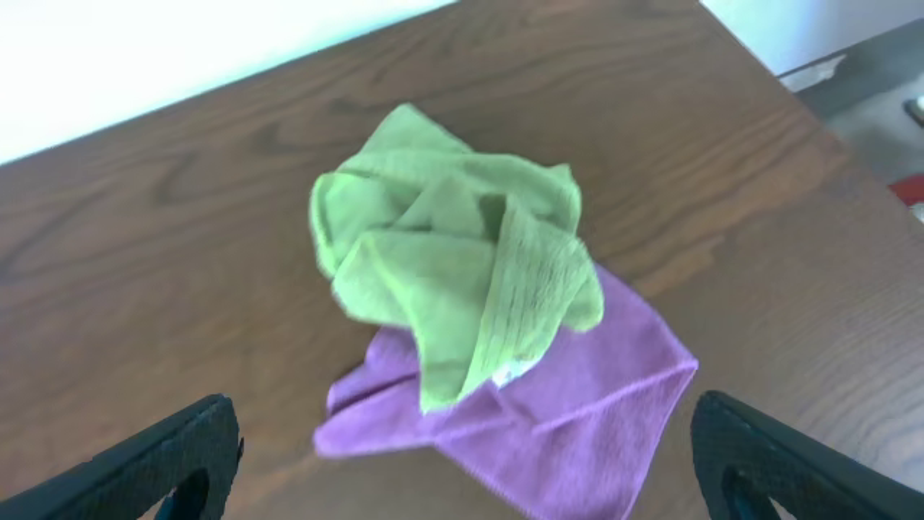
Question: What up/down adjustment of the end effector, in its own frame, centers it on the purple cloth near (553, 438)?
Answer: Shift 6.5 in down.

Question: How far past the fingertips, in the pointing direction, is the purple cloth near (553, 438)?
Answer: 6.3 in more.

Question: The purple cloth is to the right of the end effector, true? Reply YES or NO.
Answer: YES

